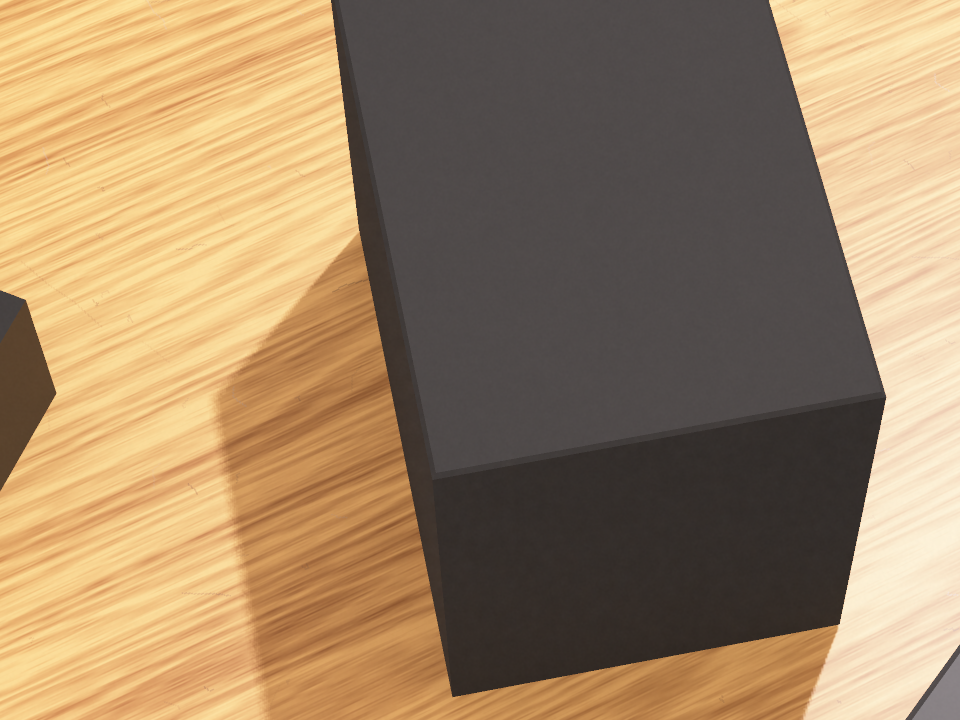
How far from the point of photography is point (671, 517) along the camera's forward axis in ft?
1.69

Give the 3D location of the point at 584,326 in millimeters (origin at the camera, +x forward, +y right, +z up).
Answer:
(498, 18, 6)

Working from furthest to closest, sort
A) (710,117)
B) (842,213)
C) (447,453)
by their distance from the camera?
(842,213) → (710,117) → (447,453)

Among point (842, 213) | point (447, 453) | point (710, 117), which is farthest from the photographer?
point (842, 213)

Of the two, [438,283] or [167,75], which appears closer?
[438,283]

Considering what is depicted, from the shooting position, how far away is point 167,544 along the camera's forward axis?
58.9cm

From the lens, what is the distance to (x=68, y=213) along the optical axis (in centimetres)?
62.9

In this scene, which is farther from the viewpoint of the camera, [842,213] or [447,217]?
[842,213]

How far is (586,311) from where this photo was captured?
499 mm

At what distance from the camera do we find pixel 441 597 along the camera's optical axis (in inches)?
21.07

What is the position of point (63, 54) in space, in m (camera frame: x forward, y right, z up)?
(0.650, -0.095, 0.070)

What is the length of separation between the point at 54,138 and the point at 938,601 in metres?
0.22

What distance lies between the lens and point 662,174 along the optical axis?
51.3 cm

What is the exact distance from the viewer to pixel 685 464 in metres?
0.50

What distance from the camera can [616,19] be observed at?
530 mm

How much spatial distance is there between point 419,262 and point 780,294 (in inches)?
2.51

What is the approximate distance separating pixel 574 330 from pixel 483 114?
0.05 meters

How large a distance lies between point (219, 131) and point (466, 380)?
16.5 cm

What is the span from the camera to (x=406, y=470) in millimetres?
596

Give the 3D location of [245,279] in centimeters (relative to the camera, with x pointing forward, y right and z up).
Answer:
(61.9, -5.1, 1.7)

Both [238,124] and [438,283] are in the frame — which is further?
[238,124]

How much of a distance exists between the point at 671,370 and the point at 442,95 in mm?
71

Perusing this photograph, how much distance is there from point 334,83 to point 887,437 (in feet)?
0.49
